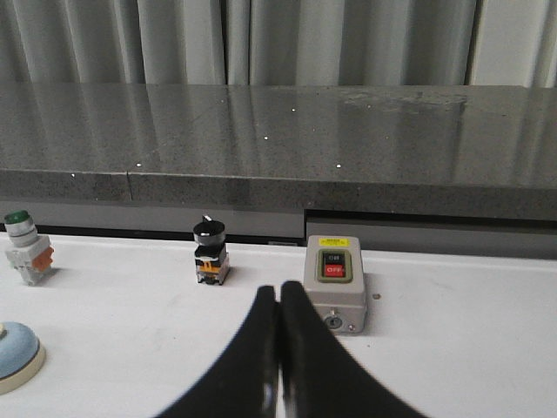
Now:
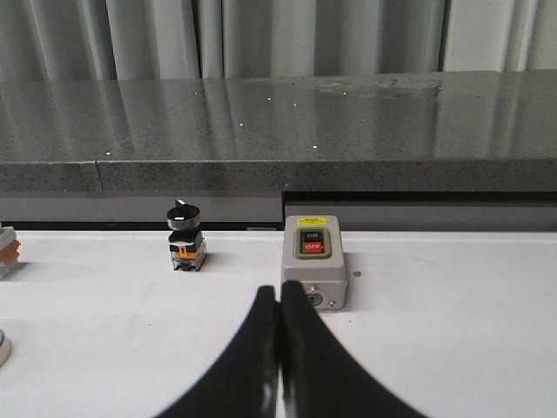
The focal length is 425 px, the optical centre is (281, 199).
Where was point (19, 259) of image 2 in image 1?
[52, 265]
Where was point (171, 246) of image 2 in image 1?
[197, 260]
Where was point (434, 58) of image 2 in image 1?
[461, 71]
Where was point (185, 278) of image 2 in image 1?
[209, 292]
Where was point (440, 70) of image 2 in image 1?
[467, 83]
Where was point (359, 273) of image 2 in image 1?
[379, 296]
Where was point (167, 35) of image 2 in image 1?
[195, 40]
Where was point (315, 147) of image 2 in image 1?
[339, 166]
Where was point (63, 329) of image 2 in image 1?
[94, 338]
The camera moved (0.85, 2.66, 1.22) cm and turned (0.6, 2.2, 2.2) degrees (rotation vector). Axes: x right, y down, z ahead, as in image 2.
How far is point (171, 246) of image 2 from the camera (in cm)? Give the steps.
Same point in image 1: (197, 260)
Lens distortion: small
Corrected for the turn = (197, 260) rotated by (-0.6, -2.2, -2.2) degrees = (182, 269)
Disparity in y = 269 − 246 = 23 px
Pixels from centre = 269 − 199 = 70 px
Depth = (focal length × move down − pixels from centre × move ahead) / disparity = (425 × 2.66 − 70 × 1.22) / 23 = (1130.5 − 85.4) / 23 = 1045.1 / 23 = 45.4 cm
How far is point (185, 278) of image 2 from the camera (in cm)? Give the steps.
Same point in image 1: (209, 292)
Lens distortion: small
Corrected for the turn = (209, 292) rotated by (-0.6, -2.2, -2.2) degrees = (196, 300)
Disparity in y = 300 − 278 = 22 px
Pixels from centre = 300 − 199 = 101 px
Depth = (focal length × move down − pixels from centre × move ahead) / disparity = (425 × 2.66 − 101 × 1.22) / 22 = (1130.5 − 123.22) / 22 = 1007.28 / 22 = 45.8 cm
